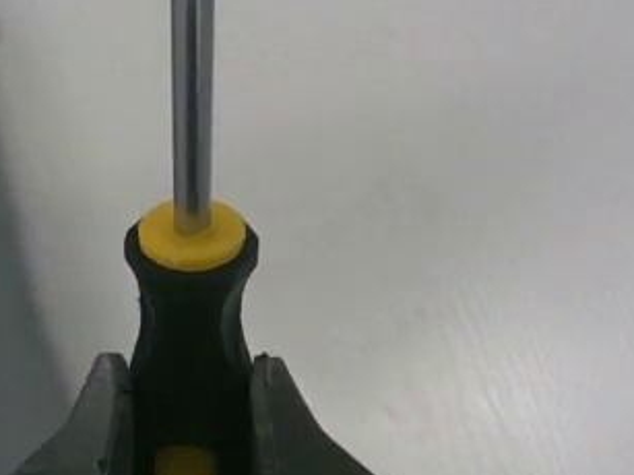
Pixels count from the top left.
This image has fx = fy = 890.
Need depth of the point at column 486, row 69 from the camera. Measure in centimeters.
Roughly 46.1 centimeters
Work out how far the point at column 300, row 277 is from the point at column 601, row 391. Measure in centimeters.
Roughly 15.4 centimeters
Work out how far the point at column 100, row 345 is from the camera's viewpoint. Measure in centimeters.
Roughly 44.8 centimeters
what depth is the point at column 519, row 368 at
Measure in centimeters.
Roughly 44.5 centimeters
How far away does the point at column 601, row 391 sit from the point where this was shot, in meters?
Roughly 0.443 meters
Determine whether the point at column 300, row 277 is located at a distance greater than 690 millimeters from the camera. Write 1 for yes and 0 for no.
0
